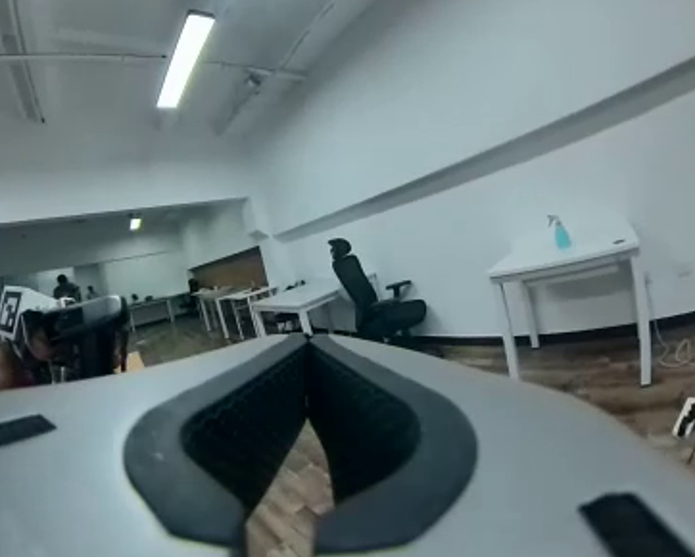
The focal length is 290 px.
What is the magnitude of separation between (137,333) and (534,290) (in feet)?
21.131

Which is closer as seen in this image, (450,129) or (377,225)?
(450,129)

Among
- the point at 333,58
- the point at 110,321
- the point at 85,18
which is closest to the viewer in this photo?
the point at 110,321

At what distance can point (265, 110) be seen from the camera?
3273 mm

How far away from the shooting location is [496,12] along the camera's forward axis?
131.8 centimetres

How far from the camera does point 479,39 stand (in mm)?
1480

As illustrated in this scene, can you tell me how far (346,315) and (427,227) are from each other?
1.523m

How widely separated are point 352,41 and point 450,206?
1788 mm

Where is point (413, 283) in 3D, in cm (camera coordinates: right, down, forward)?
(61.2, 5.4, 274.3)

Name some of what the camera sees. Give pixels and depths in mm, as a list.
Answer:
- spray bottle (561,233): 1510 mm

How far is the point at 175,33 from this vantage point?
1718 millimetres

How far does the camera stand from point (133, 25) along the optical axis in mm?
1446

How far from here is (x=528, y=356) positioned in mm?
1986

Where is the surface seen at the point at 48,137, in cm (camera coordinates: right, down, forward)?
(-351.7, -141.8, 207.2)

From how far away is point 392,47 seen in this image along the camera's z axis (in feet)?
6.246

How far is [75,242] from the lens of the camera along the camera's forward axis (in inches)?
164.95

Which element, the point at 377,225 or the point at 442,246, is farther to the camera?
the point at 377,225

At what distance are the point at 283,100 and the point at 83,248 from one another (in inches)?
190.66
